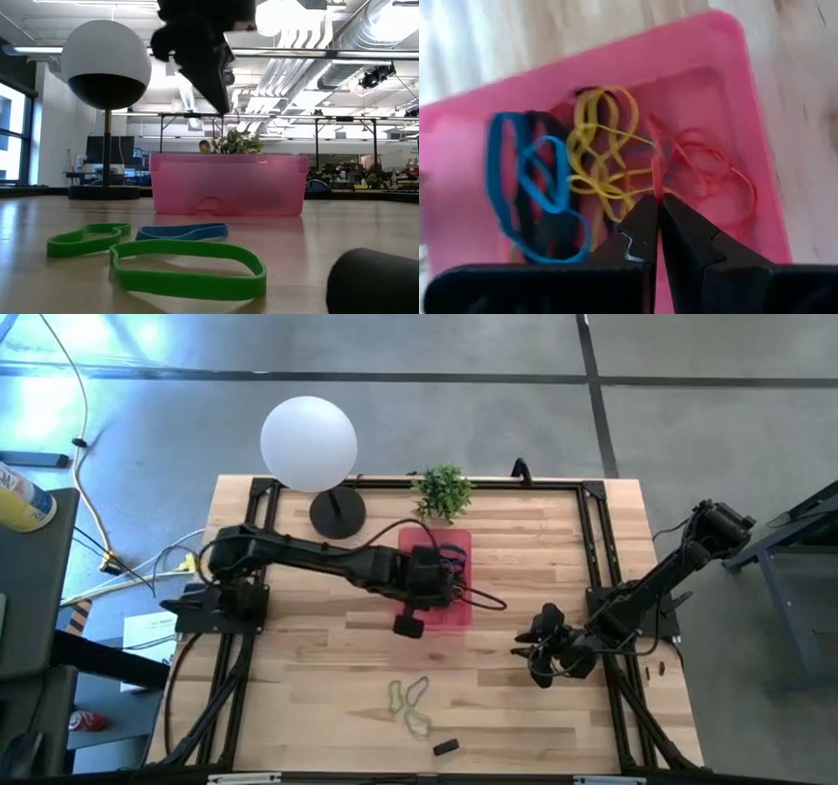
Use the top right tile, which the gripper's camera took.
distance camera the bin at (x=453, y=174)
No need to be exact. About 0.26 metres
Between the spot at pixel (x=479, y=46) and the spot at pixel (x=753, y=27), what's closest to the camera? The spot at pixel (x=753, y=27)
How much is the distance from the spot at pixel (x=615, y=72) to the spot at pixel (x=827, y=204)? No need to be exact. About 0.18 metres
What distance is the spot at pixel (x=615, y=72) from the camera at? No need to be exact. About 0.21 metres
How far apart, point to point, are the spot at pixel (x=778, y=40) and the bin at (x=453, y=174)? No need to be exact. About 0.29 metres
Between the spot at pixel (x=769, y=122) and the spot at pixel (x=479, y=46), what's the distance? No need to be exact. About 0.28 metres
